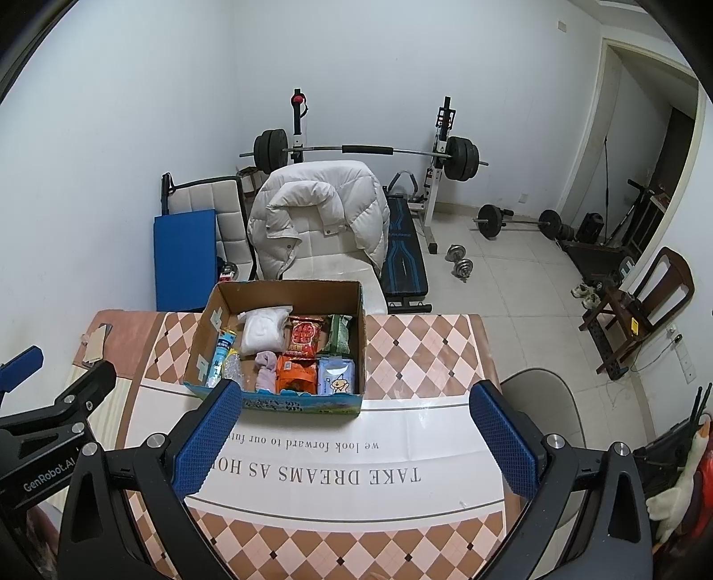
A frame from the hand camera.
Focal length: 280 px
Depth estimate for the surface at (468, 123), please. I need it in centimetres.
I'd estimate 162.0cm.

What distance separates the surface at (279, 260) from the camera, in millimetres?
The surface at (279, 260) sits about 1130mm away.

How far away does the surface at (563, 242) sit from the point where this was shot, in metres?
The surface at (563, 242) sits about 2.053m away.

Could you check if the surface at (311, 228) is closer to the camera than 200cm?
yes

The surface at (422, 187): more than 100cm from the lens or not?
yes

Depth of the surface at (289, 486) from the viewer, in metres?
Maybe 0.392m.

